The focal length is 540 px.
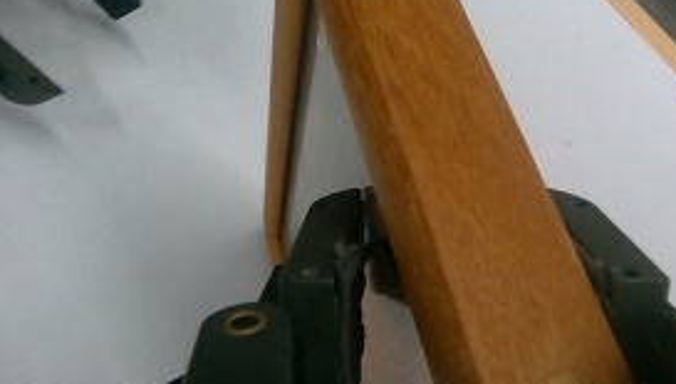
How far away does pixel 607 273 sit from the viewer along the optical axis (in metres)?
0.073

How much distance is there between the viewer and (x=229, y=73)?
291mm

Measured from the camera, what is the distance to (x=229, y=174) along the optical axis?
26.3cm

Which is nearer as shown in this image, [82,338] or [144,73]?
[82,338]

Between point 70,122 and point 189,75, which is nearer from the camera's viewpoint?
point 70,122

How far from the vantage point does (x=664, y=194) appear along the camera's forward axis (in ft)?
0.996

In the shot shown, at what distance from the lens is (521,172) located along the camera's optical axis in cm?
7.5

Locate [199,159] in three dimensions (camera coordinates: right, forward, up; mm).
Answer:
(-64, 264, 15)

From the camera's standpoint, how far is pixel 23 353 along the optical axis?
8.37 inches

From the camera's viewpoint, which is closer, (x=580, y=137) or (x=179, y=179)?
(x=179, y=179)

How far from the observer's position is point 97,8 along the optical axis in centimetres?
29.5

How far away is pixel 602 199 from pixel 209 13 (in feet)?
0.803

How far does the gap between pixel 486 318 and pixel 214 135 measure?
0.739 feet

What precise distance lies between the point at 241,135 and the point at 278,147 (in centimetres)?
7.8

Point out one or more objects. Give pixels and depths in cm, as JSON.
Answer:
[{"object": "rail", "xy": [437, 214], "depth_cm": 7.1}]

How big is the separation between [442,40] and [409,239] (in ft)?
0.113

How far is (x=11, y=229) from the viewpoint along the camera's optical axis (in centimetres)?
23.4

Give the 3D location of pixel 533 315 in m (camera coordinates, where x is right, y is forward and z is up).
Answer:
(0.025, 0.065, -0.016)
